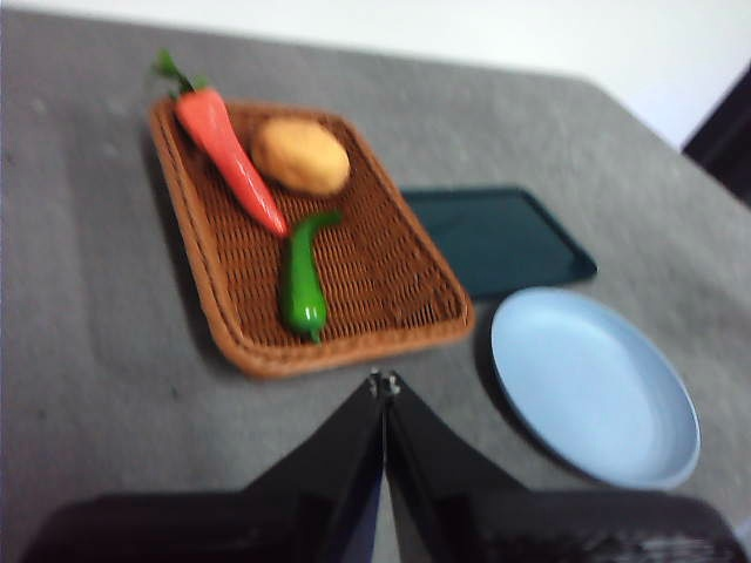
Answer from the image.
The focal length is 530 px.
Which is nearer to the camera, would you say: the rounded orange-yellow fruit or the green pepper? Reply in plain English.

The green pepper, it seems.

Ignore everything else; how wide is the rounded orange-yellow fruit? Round it. Reply in plain English.

Roughly 9 centimetres.

Between the red-orange carrot at (x=229, y=158) and the dark green tray at (x=493, y=235), what's the distance? Round it. Reply in plain English.

29 centimetres

What's the depth of the brown wicker basket in this frame? Round it. Reply in plain English.

The depth is 34 centimetres.

